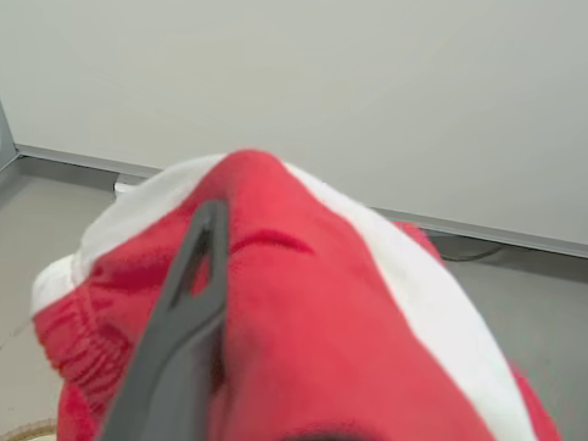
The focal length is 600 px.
Tell me the distance between the camera and the spot at x=52, y=98.
Options: 40 centimetres | 83 centimetres
83 centimetres
At what distance from the camera does the spot at x=79, y=87 appear?
Options: 80 centimetres | 43 centimetres | 23 centimetres
80 centimetres
depth from camera for the spot at x=128, y=313
Options: 6 centimetres | 10 centimetres
10 centimetres
what is distance of the spot at x=418, y=154 to the camera
Options: 73 centimetres | 125 centimetres
73 centimetres
What's the camera depth reading for the spot at x=580, y=263?
Options: 84 centimetres | 155 centimetres
84 centimetres
